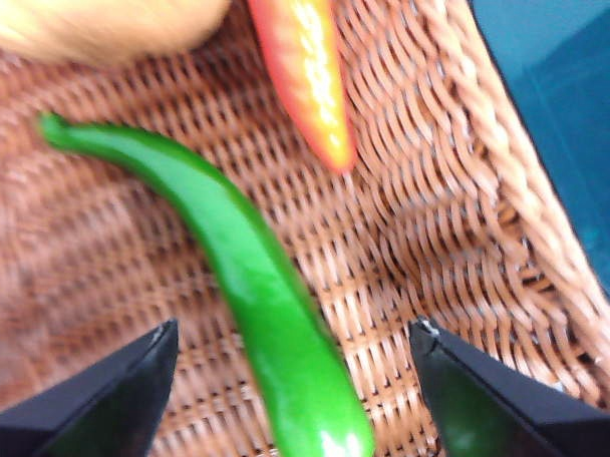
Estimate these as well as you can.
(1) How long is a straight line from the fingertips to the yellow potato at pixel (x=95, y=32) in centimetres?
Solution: 11.2 centimetres
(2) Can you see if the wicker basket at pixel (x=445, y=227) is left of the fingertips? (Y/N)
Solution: N
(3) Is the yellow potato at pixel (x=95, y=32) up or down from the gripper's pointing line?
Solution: up
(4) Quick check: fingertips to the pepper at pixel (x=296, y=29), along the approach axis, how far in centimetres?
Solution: 5.1 centimetres
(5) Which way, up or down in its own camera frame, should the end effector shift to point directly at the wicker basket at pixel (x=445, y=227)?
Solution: up
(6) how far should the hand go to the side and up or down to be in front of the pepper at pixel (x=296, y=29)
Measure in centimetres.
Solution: 0.0 centimetres right / 8.4 centimetres up
